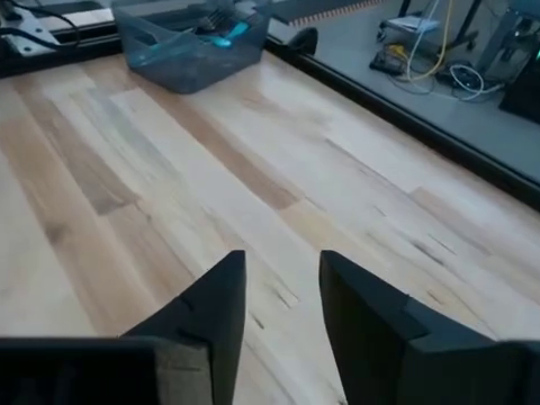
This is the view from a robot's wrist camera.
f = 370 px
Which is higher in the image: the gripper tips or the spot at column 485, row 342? The gripper tips are higher in the image.
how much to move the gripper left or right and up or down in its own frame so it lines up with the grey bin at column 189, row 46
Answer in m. Go 0.085 m to the left and 0.078 m up.
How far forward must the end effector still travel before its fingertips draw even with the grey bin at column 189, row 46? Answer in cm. Approx. 37.5 cm.
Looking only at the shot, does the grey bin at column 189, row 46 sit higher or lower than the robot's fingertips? The grey bin at column 189, row 46 is higher in the shot.
